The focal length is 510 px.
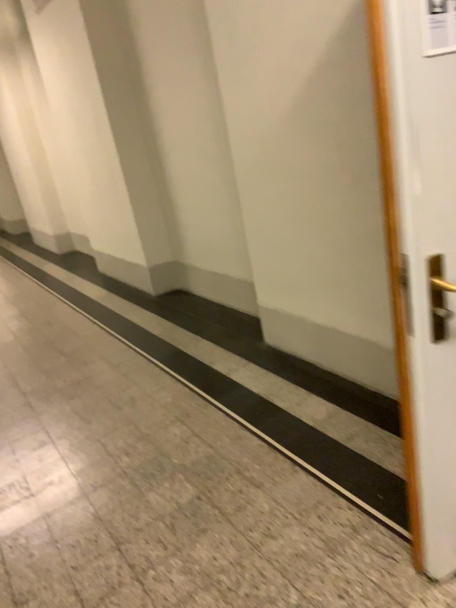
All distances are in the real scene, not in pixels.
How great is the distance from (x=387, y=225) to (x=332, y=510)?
4.03 feet

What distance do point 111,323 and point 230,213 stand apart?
150 centimetres

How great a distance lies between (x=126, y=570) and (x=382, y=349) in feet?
4.95

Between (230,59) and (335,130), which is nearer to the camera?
(335,130)

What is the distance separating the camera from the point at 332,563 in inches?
68.7

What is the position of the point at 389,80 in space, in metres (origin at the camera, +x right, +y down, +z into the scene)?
(0.36, -0.48, 1.12)

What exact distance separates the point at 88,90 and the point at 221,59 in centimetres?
214

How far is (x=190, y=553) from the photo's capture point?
190 centimetres

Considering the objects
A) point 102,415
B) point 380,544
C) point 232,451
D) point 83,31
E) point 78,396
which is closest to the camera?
point 380,544

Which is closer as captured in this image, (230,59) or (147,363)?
(230,59)

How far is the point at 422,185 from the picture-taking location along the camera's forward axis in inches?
48.0

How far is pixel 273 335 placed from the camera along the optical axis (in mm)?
3342

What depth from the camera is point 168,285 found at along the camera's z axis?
16.3 feet

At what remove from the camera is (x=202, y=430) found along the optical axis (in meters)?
2.64

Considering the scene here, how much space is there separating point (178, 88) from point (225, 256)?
131cm

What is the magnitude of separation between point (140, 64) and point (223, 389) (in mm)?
2847

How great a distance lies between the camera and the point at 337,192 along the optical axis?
242 cm

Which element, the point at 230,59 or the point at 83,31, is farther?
the point at 83,31

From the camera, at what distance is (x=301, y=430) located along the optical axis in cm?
248

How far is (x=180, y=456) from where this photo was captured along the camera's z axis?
2.47 meters

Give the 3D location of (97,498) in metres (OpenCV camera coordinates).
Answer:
(-0.58, 0.91, 2.29)

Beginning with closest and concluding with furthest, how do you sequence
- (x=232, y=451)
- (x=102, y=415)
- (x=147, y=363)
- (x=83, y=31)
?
(x=232, y=451) < (x=102, y=415) < (x=147, y=363) < (x=83, y=31)

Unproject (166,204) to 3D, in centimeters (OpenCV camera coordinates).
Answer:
(-56, -86, 472)
